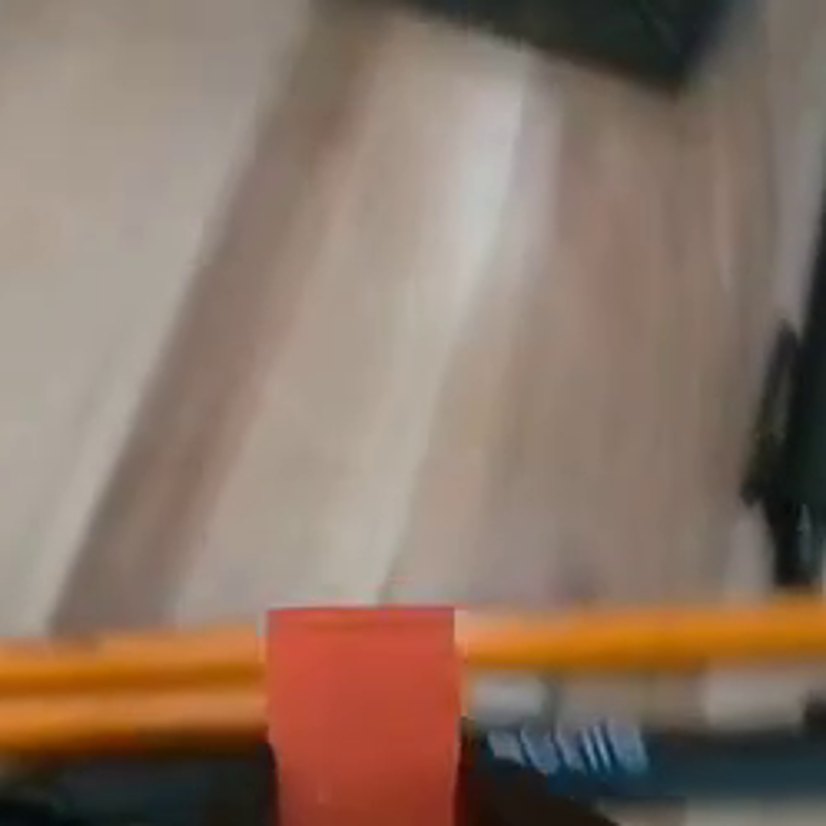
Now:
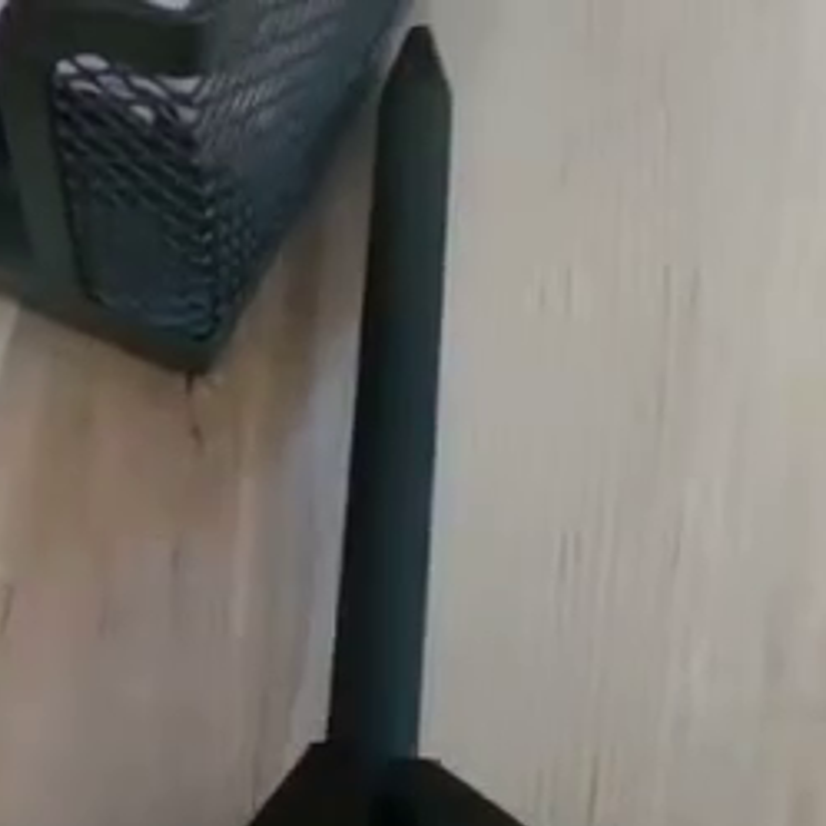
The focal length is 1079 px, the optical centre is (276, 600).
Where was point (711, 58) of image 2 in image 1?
out of view
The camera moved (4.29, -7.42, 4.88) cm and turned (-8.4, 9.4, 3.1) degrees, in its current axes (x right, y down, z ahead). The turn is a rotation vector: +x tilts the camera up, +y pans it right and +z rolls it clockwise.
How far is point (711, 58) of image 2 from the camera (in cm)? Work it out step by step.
Same point in image 1: out of view, so can't triangulate
Depth by eye ≈ 13.5 cm
